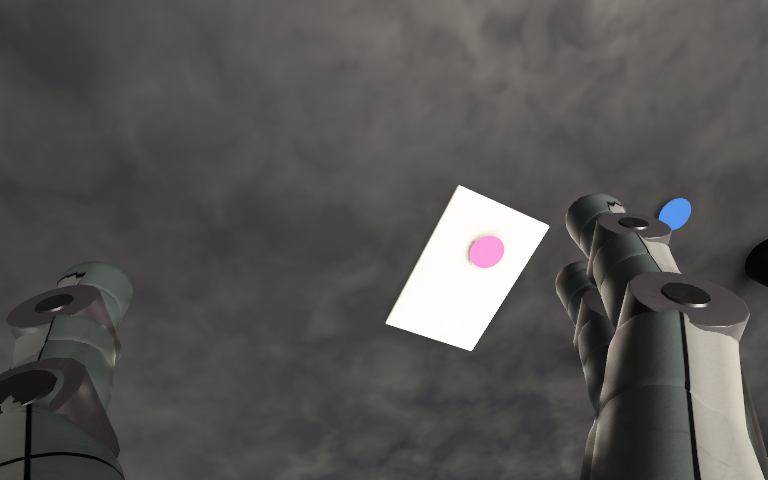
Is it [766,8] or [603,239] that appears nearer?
[603,239]

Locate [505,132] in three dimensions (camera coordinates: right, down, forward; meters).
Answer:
(0.081, -0.072, 0.275)

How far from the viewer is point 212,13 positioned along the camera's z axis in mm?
228

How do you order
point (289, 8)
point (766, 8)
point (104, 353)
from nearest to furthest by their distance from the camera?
point (104, 353), point (289, 8), point (766, 8)

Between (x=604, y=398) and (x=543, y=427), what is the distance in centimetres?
38.4

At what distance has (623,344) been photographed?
66 mm

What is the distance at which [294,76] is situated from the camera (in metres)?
0.245

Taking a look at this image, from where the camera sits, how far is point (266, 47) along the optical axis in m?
0.237

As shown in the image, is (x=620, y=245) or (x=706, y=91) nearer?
(x=620, y=245)

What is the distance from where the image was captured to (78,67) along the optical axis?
22.9cm

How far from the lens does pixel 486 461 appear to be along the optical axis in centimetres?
40.0

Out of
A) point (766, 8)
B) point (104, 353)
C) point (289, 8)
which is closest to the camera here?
point (104, 353)

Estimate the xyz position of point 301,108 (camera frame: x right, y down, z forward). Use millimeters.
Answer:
(-51, -80, 253)

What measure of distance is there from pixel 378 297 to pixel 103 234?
18.9 cm

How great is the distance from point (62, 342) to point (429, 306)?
25.6cm

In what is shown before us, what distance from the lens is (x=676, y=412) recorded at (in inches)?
1.93

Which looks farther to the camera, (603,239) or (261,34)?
(261,34)

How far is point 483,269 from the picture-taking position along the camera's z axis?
0.311m

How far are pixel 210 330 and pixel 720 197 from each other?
1.310 ft

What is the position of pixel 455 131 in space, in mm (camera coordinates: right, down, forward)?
(47, -71, 271)

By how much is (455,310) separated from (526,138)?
0.137 m

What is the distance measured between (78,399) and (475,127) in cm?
25.1

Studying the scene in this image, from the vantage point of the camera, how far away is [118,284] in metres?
0.116
